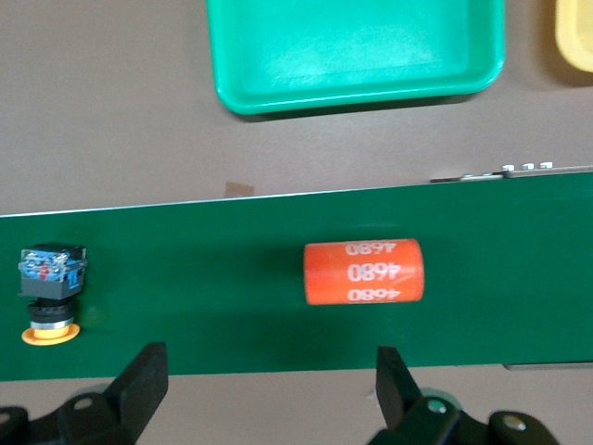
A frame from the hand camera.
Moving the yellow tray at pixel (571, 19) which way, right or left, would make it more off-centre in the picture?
right
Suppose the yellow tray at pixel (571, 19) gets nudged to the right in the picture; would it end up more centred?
no
